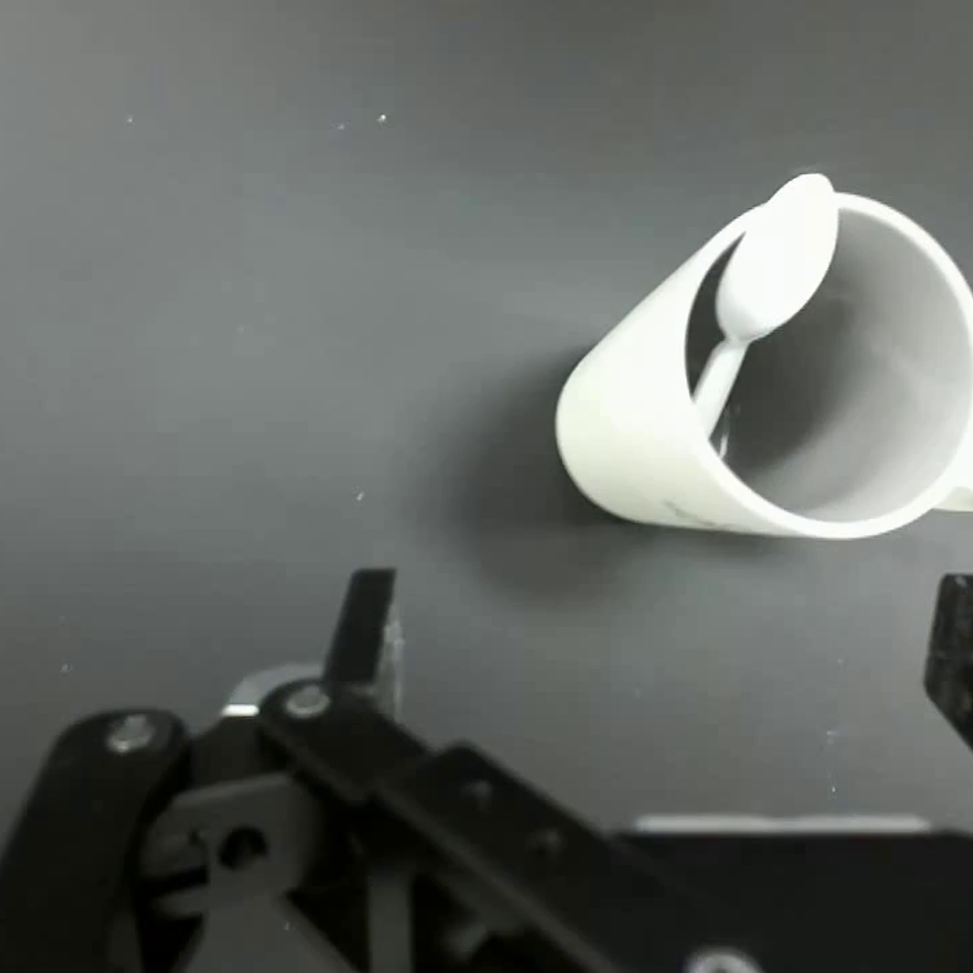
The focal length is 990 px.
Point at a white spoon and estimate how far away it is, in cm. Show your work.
Pixel: (779, 265)
Opposite edges: (721, 279), (788, 318)
Apparent span = sqrt((788 - 721)^2 + (318 - 279)^2) = 78 px
True span: about 1.8 cm
Distance from the camera = focal length * true span / apparent span = 990 * 1.8 / 78 = 22.8 cm
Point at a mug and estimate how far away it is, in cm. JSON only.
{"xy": [862, 447], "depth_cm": 28.3}
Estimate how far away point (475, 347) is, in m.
0.351
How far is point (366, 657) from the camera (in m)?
0.127
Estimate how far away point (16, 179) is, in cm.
32.5
